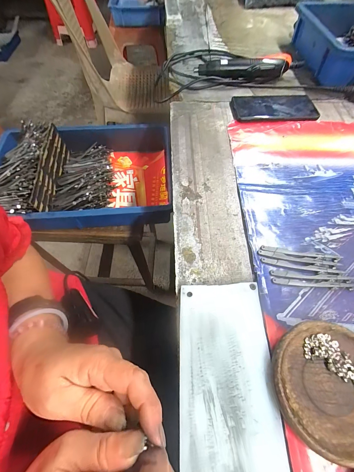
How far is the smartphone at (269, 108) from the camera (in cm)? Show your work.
Opposite edges: (230, 110), (317, 109)
Physical size across the line of sight ≈ 17.4 cm
Size in pixels = √((317 - 230)² + (110 - 109)²) = 87 px
Focal length ≈ 220 px
Depth = focal length · physical size / size in pixels = 220 · 17.4 / 87 = 44.0 cm
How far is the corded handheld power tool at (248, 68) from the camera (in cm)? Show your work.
Opposite edges: (197, 73), (299, 65)
Physical size across the line of sight ≈ 22.4 cm
Size in pixels = √((299 - 197)² + (73 - 65)²) = 102 px
Depth = focal length · physical size / size in pixels = 220 · 22.4 / 102 = 48.3 cm
